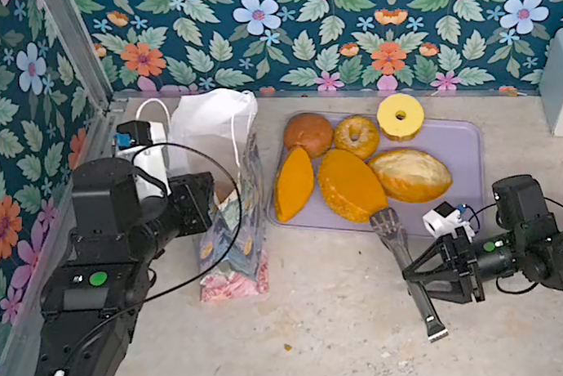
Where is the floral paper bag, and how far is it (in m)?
(219, 132), 0.909 m
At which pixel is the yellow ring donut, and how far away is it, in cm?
(400, 116), 112.9 cm
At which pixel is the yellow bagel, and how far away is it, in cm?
(357, 134), 113.2 cm
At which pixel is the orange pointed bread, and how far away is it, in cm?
(294, 188), 104.9 cm
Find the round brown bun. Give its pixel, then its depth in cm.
(305, 131), 109.4 cm
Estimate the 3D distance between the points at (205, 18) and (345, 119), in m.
0.326
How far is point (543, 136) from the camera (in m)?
1.166
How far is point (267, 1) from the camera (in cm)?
110.0
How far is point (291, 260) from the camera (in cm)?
98.8
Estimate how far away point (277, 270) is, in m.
0.983
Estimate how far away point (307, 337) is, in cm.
90.9
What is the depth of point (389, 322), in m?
0.924
